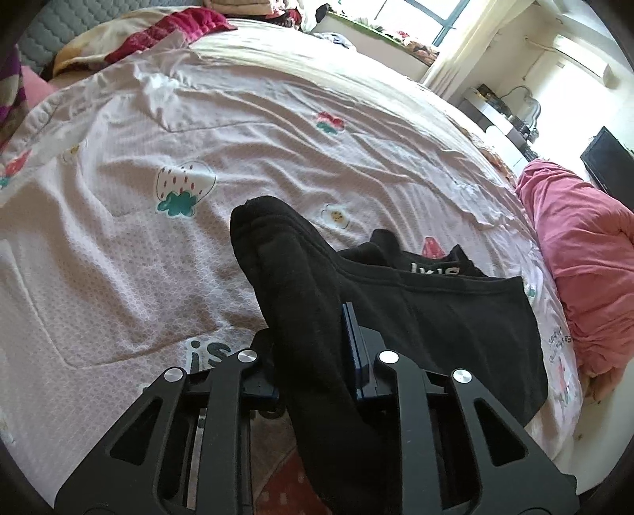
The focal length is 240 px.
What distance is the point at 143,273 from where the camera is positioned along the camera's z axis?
0.14m

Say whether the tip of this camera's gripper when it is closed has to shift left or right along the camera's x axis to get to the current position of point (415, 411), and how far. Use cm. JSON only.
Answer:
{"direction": "right", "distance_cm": 2.7}

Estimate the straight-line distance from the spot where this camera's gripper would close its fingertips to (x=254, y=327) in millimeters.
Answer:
50

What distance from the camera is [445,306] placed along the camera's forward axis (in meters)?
0.21

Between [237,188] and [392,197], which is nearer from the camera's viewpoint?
[237,188]

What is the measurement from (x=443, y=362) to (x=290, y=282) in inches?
6.09

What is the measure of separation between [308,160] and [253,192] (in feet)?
0.29

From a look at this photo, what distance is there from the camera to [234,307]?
15.5 centimetres

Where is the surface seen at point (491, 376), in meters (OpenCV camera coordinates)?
(0.176, 0.124, 0.174)

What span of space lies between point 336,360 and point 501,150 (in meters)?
2.68

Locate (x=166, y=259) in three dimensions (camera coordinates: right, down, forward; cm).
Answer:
(-11.0, 0.5, 15.4)

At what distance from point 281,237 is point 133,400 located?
0.444 ft

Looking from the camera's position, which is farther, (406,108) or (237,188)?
(406,108)

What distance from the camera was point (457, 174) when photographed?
0.47 meters

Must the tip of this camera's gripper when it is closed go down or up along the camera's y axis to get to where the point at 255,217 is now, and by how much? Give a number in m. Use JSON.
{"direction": "up", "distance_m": 0.053}

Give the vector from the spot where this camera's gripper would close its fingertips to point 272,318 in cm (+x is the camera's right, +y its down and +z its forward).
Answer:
(-1.8, -0.8, -3.4)

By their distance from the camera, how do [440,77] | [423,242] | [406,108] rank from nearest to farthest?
1. [423,242]
2. [406,108]
3. [440,77]

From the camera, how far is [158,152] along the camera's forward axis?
19.9 cm

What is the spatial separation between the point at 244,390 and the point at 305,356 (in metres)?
0.03

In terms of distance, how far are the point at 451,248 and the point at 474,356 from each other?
0.17 meters

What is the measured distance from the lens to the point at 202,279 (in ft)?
0.51

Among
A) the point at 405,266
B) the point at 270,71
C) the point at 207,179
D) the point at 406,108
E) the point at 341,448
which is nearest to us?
the point at 341,448

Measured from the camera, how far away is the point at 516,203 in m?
0.61

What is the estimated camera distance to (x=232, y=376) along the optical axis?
0.07 m

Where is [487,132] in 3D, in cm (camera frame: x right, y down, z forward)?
(182.2, -127.4, 189.3)

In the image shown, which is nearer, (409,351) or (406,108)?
(409,351)

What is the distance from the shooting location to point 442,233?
320 millimetres
